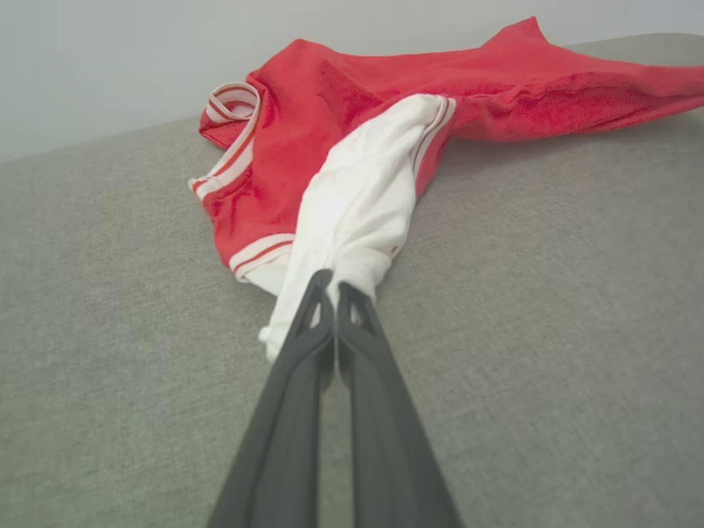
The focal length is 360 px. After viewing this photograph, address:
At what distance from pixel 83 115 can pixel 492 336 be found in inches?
21.71

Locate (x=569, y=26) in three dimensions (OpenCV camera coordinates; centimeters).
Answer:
(37.9, -41.4, 59.0)

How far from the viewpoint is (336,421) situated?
0.496ft

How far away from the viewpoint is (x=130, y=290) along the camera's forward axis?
201 millimetres

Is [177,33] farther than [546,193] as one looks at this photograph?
Yes

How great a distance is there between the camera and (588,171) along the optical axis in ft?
0.812

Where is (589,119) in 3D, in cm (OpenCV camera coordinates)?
(18.5, -11.3, 26.8)

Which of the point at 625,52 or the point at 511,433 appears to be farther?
the point at 625,52

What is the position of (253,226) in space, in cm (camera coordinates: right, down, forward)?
(-5.6, -2.1, 20.6)

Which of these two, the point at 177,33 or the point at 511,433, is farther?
the point at 177,33

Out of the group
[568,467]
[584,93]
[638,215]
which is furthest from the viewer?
[584,93]

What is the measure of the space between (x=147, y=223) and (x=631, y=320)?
0.947 feet

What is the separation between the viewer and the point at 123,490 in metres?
0.143

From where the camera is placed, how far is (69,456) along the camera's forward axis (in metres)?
0.150

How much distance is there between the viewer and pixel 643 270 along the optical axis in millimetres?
197

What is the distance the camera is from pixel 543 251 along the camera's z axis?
0.676 ft

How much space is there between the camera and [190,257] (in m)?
0.214

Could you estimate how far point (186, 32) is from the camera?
423 mm

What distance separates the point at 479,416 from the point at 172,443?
5.20 inches

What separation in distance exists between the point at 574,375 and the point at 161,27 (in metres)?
0.530

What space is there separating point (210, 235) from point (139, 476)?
0.426 ft

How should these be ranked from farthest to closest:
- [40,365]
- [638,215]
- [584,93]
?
[584,93]
[638,215]
[40,365]

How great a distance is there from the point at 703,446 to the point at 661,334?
0.171ft
